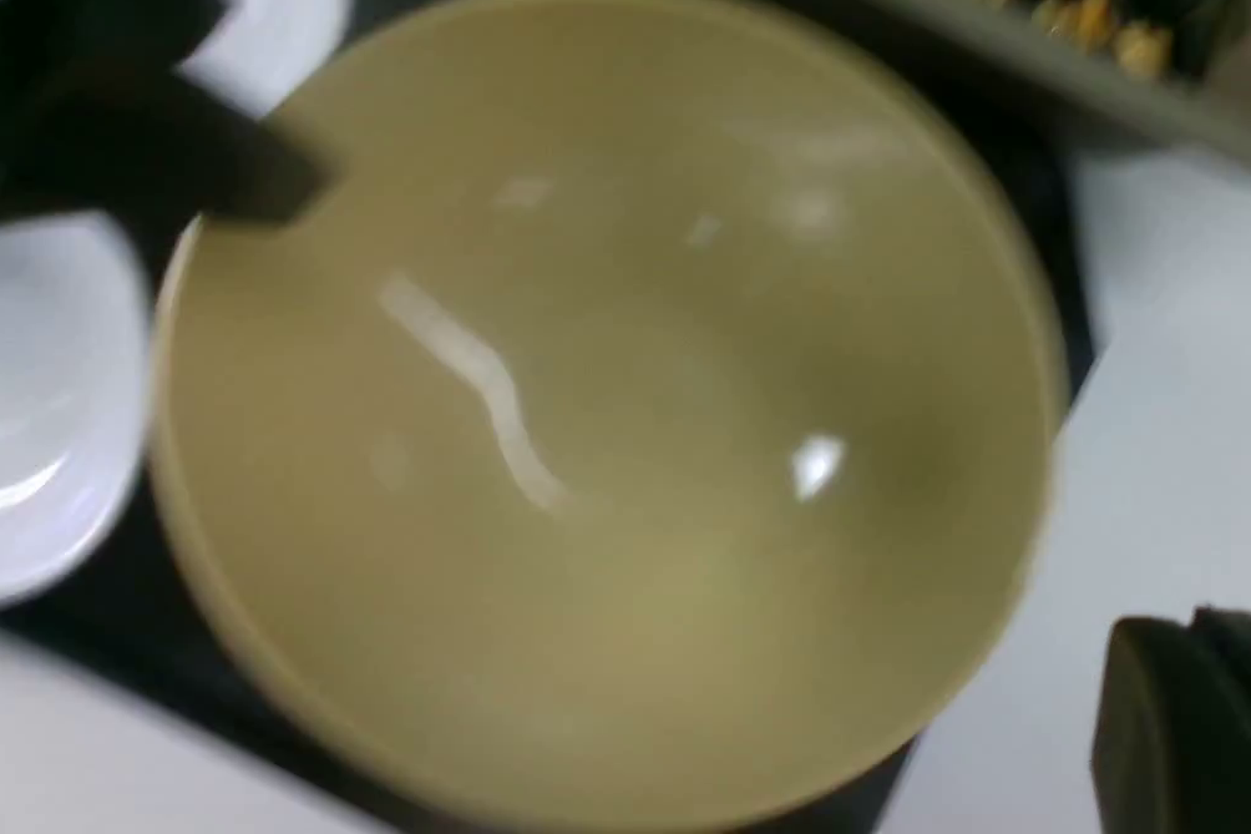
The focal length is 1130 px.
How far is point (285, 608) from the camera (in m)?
0.287
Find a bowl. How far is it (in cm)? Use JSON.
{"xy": [603, 397], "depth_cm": 36.1}
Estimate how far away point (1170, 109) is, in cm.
30.0
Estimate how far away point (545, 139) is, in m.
0.321
